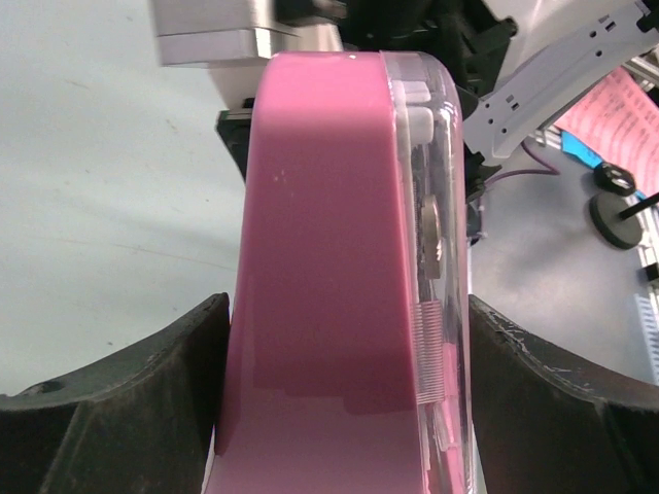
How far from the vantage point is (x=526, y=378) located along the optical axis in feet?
0.29

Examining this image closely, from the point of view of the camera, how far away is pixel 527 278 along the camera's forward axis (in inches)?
25.58

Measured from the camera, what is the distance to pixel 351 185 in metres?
0.09

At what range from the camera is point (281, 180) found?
92 millimetres

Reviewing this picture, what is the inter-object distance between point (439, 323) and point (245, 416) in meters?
0.05

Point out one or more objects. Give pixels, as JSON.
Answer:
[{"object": "clear cover", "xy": [438, 309]}]

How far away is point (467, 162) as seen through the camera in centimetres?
49.3

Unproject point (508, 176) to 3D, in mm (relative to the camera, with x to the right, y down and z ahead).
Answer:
(299, -118, 724)

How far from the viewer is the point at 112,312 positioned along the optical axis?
440mm

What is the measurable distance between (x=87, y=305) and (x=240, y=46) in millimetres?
373

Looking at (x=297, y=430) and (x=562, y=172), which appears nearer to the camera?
(x=297, y=430)

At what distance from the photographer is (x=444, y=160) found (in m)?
0.10

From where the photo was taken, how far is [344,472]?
0.10m

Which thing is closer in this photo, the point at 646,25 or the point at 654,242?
the point at 646,25

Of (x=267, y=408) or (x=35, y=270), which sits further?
(x=35, y=270)

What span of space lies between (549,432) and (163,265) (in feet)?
1.49

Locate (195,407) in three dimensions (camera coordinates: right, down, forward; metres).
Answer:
(-0.032, 0.038, 0.107)

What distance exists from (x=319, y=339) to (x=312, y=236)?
0.02 m
